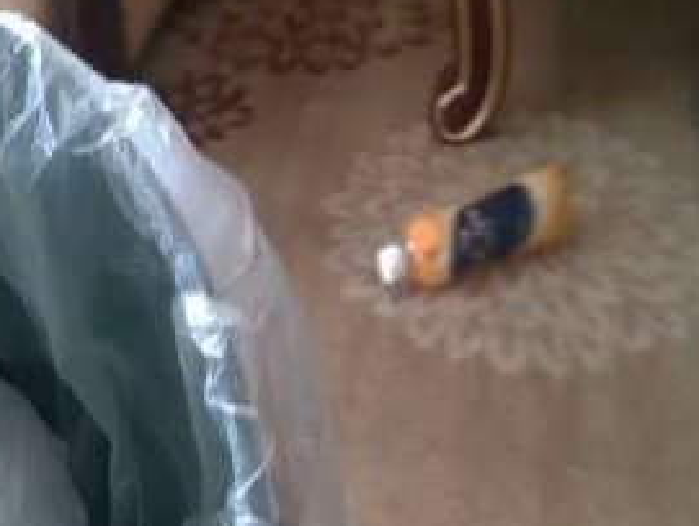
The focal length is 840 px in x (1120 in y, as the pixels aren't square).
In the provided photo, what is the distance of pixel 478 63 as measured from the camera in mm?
1075

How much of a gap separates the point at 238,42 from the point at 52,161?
47.30 inches

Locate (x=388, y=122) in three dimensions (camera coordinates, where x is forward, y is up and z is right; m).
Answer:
(1.171, 0.144, 0.048)

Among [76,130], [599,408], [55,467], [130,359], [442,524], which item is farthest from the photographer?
[599,408]

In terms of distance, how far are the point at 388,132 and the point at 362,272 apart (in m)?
0.26

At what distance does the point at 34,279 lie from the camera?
0.667ft

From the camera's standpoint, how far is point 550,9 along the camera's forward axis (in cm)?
140.4

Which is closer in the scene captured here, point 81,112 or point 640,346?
point 81,112

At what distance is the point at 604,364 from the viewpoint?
842 mm

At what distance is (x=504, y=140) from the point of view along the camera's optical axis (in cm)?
112.7

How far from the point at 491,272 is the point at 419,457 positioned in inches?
9.04

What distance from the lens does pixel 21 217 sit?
0.20 m

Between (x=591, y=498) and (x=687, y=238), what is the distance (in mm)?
338

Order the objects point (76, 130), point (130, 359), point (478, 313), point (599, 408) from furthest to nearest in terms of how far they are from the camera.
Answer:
point (478, 313) → point (599, 408) → point (130, 359) → point (76, 130)

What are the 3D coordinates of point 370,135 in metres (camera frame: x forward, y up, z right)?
(1.149, 0.129, 0.023)

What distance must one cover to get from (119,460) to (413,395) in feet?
1.98

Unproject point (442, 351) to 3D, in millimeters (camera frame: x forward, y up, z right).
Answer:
(851, -67, 88)

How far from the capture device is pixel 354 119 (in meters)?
1.18

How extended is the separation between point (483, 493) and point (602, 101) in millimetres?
599

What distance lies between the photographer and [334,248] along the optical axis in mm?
971

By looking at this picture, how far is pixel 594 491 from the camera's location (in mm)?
739

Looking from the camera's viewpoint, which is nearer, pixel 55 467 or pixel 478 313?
pixel 55 467

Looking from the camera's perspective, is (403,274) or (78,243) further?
(403,274)
